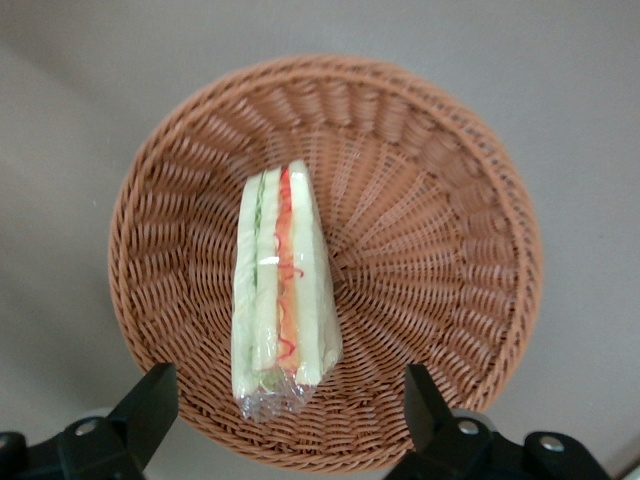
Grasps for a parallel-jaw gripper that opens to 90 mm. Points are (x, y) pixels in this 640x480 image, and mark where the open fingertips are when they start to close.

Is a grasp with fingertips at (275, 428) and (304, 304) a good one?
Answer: No

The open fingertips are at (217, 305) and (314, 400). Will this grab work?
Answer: Yes

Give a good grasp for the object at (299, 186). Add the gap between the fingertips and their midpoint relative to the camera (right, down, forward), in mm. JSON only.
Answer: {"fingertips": [[227, 323], [336, 305]], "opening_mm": 64, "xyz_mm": [-24, 40, 221]}

